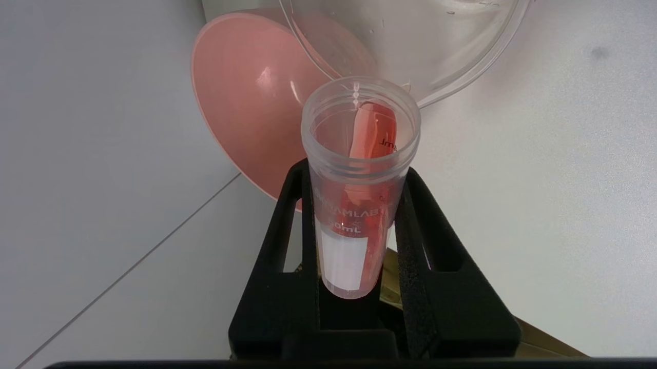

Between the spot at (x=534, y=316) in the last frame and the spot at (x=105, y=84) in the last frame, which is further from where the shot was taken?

spot at (x=534, y=316) in the last frame

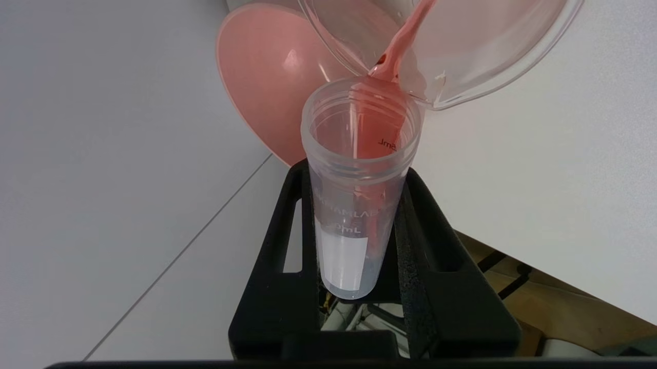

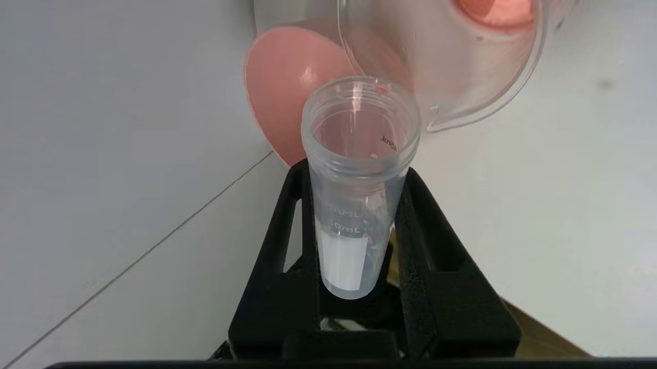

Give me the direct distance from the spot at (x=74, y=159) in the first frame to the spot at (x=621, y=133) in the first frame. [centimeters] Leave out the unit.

36.1

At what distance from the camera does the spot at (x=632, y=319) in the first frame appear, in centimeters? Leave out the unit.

25.1

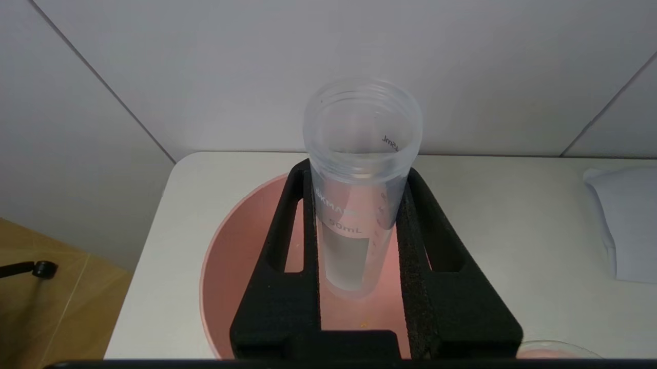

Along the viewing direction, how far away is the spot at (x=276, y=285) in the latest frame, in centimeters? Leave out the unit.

7.6

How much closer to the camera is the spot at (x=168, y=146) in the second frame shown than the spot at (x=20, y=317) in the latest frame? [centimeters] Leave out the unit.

77.6

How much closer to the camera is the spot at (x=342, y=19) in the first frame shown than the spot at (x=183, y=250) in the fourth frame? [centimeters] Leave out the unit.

7.5

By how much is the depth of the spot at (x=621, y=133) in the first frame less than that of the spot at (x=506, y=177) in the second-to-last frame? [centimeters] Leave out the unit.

8.7

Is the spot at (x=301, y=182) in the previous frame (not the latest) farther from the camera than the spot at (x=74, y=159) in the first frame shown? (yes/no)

no

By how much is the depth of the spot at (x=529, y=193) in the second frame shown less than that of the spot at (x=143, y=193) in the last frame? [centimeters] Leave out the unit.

19.4

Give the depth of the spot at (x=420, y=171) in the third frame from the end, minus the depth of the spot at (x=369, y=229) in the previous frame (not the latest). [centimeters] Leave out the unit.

19.6

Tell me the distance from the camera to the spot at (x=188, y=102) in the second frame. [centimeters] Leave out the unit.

30.2

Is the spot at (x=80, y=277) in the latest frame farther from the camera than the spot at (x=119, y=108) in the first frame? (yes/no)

yes

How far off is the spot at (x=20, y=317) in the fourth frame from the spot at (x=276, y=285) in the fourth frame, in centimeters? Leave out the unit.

147.2

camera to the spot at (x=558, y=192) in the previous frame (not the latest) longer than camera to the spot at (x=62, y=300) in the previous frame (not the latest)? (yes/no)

no

